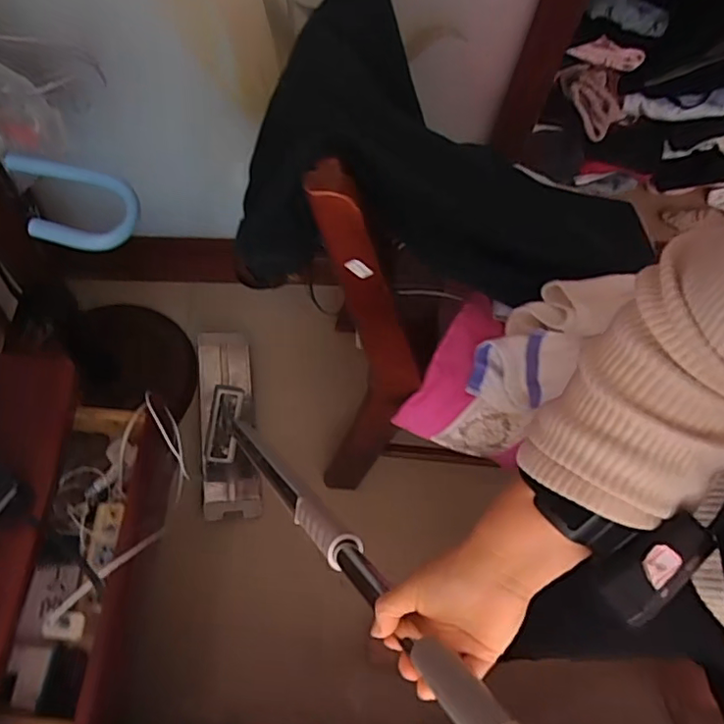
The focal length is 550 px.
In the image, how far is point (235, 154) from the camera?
3.845ft

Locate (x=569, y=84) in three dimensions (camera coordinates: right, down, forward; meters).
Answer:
(0.471, -0.645, 1.334)

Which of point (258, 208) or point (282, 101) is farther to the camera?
point (258, 208)

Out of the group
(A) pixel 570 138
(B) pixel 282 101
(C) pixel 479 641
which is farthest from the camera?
(A) pixel 570 138

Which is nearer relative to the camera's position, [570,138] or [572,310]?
[572,310]

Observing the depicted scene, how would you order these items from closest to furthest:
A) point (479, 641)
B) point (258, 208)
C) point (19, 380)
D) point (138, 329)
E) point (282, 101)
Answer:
point (479, 641)
point (282, 101)
point (258, 208)
point (19, 380)
point (138, 329)

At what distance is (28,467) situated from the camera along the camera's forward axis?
74.2 centimetres

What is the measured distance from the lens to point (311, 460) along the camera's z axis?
1455mm

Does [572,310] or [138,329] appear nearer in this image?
[572,310]

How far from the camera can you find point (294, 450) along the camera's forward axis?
4.710 ft

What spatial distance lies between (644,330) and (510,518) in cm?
14.5

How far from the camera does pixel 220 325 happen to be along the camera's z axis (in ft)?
4.312

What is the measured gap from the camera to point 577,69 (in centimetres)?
130.6

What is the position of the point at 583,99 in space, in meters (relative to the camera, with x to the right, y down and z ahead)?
(0.498, -0.606, 1.329)

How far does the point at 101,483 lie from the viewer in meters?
0.813

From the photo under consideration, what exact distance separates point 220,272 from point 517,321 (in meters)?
0.916

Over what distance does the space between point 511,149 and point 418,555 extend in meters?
0.934

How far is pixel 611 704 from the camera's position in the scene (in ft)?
3.767

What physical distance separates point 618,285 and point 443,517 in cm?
61.3

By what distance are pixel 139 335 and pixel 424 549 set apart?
79.7 centimetres

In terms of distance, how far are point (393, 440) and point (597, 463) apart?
623mm

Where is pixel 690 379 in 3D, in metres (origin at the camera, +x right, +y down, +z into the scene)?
(0.175, 0.008, 0.328)

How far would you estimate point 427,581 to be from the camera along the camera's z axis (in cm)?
40.4
